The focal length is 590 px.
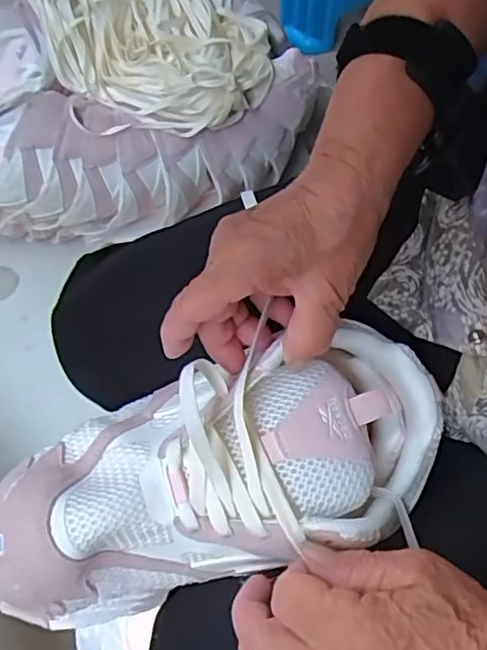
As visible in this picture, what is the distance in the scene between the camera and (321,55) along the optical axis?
2.797ft

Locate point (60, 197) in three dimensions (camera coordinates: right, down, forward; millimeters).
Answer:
(-207, -146, 704)

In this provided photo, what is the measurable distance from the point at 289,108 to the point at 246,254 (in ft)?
1.538

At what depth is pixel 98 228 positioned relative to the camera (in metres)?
0.749

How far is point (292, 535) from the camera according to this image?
29.0cm

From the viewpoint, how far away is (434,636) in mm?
231

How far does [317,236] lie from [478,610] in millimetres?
173

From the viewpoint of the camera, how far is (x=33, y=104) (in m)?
0.707

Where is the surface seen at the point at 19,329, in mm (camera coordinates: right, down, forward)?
(-289, 4, 818)

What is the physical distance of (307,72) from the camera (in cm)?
67.7

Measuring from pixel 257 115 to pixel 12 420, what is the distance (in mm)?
484

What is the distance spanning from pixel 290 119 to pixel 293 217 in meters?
0.464

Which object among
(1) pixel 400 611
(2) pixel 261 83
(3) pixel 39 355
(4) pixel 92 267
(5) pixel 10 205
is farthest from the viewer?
(3) pixel 39 355

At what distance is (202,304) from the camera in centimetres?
28.8

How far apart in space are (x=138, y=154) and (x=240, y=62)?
15.4cm

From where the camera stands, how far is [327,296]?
28.1 centimetres

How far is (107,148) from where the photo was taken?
68.0cm

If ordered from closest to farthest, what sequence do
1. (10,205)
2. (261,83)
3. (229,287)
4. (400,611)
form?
1. (400,611)
2. (229,287)
3. (261,83)
4. (10,205)

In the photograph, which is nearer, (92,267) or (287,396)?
(287,396)

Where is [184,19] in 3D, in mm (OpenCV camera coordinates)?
(-67, -357, 693)

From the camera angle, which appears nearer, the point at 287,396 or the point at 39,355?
the point at 287,396

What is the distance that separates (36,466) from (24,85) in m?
0.605

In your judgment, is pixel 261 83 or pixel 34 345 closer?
pixel 261 83
